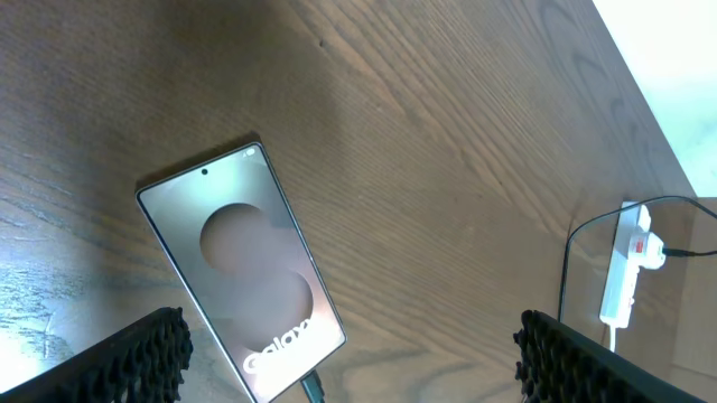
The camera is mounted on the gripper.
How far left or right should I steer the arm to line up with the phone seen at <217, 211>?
8.6 centimetres left
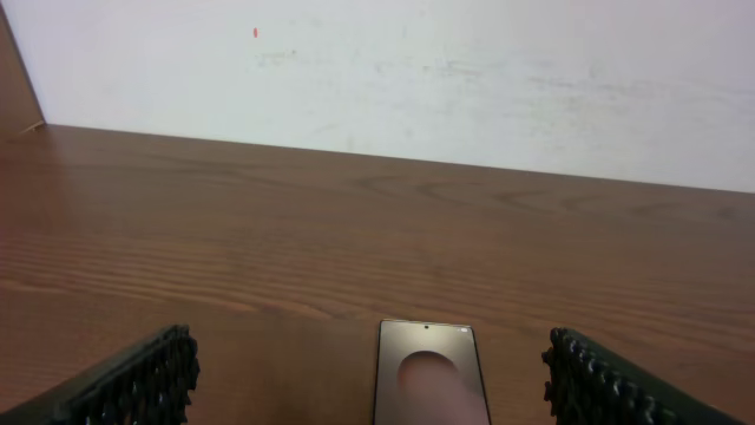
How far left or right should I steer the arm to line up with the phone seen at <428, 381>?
3.4 centimetres right
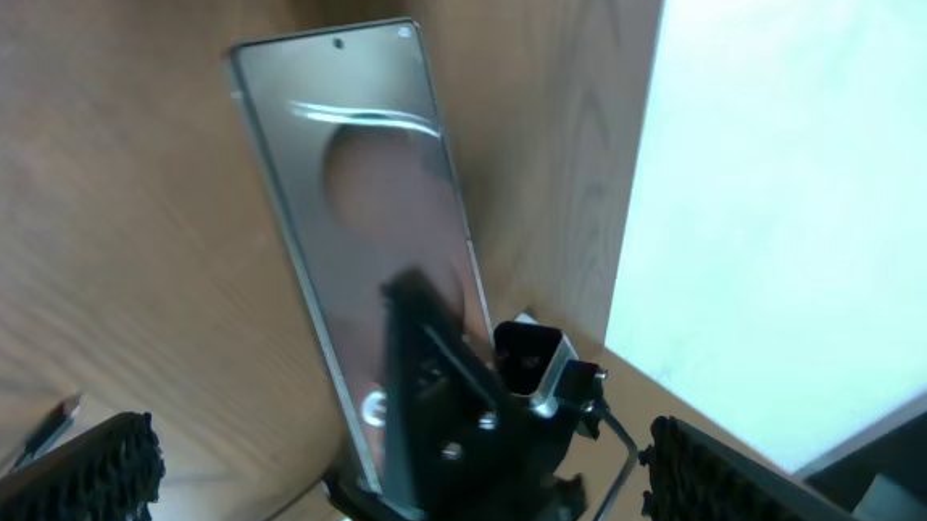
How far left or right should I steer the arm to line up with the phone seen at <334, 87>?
2.4 centimetres left
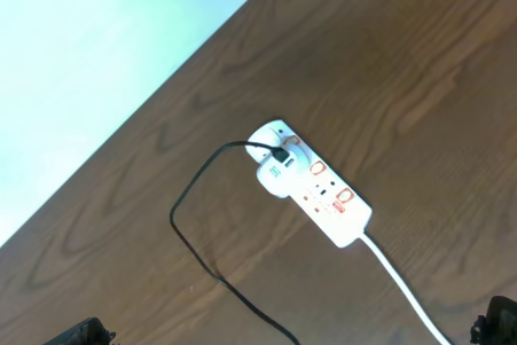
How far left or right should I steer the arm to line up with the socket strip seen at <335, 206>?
6.4 centimetres right
